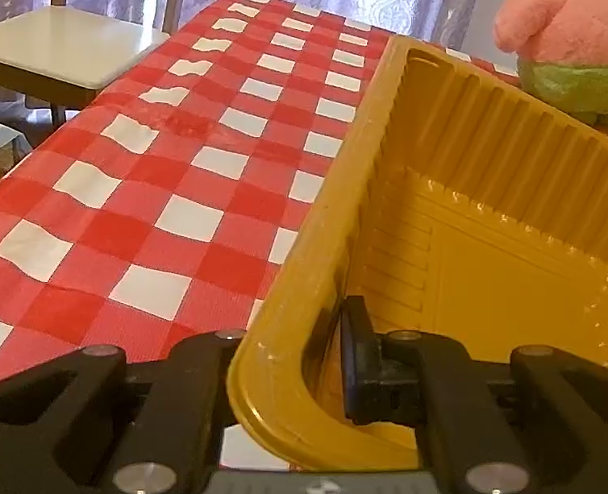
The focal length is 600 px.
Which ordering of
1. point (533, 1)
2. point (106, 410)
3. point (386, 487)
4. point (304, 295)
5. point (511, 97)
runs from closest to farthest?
point (386, 487) < point (106, 410) < point (304, 295) < point (511, 97) < point (533, 1)

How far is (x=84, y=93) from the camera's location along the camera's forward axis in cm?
113.2

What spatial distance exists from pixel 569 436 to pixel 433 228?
0.231 metres

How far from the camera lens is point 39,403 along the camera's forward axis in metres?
0.081

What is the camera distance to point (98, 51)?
1242mm

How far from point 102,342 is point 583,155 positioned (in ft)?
0.852

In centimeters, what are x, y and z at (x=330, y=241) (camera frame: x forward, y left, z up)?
(15.2, -0.7, 0.1)

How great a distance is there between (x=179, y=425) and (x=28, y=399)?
24mm

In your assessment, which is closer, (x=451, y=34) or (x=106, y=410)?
(x=106, y=410)

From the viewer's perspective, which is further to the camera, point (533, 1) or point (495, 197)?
point (533, 1)

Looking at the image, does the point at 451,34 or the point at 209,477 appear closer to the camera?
the point at 209,477

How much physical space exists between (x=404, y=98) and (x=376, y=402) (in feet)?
0.754

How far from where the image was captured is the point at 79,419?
0.241 ft

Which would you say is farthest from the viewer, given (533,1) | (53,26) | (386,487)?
(53,26)

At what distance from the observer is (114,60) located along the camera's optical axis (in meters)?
1.226

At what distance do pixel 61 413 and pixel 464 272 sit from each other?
0.232 meters

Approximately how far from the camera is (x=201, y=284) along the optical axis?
0.251 meters

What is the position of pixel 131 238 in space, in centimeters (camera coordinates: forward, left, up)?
(26.2, 7.7, 0.2)

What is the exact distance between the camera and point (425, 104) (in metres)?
0.306

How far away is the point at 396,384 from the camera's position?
0.100 m

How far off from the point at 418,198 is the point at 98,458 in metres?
0.256

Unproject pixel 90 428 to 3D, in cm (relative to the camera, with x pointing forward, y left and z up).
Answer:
(7.6, 2.9, -2.5)

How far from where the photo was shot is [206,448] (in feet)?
0.233
